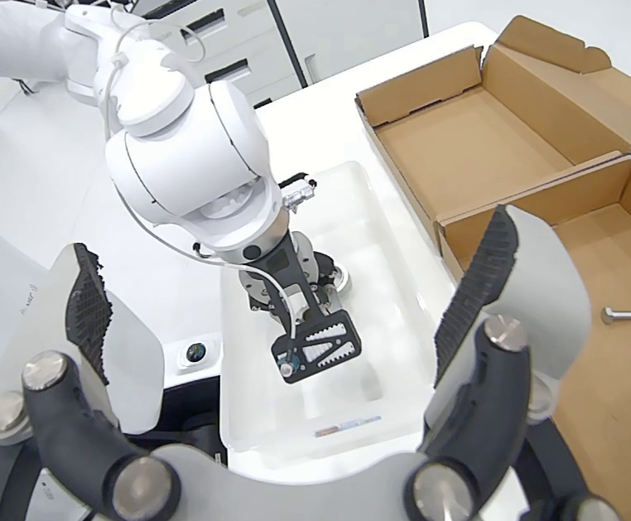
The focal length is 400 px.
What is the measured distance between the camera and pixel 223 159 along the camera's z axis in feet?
0.83

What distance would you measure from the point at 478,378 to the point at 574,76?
0.73 m

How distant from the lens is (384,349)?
0.44 meters

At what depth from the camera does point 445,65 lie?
0.62 m

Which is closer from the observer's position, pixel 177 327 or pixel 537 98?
pixel 537 98

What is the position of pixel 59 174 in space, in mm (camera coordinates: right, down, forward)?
(-1907, -627, 2784)

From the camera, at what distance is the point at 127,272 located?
1829mm

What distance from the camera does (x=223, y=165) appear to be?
0.833ft

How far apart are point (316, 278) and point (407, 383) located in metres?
0.14

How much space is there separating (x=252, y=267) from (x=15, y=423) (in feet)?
0.82

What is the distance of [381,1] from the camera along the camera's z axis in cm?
96.4

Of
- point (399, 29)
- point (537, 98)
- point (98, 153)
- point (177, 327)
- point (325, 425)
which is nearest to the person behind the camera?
point (325, 425)

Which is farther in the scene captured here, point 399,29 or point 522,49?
point 399,29

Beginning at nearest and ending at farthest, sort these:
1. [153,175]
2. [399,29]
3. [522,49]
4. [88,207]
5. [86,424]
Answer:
[86,424]
[153,175]
[522,49]
[399,29]
[88,207]

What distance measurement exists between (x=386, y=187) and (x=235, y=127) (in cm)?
36.7

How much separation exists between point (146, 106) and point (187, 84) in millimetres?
30

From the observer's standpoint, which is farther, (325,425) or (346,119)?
(346,119)

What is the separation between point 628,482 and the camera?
12.16 inches

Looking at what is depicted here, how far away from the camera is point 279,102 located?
85.2 centimetres

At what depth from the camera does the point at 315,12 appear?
0.96m

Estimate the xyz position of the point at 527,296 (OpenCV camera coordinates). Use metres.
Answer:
(0.041, 0.007, 0.078)

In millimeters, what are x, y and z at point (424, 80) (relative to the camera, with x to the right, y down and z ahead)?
(175, -295, 631)

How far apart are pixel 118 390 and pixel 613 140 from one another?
632 mm
